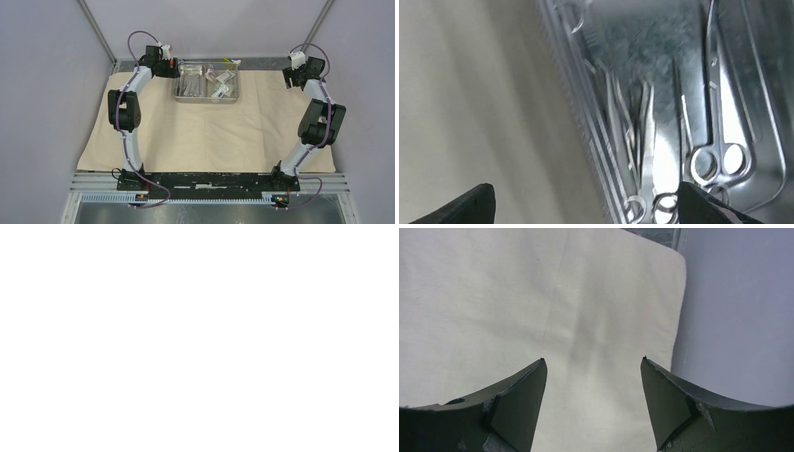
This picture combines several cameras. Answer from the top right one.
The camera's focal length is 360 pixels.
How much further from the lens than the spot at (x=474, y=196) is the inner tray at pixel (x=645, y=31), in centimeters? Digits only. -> 14.8
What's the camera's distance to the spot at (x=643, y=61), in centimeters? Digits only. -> 26.8
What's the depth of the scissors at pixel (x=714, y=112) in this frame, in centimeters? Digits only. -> 27.7
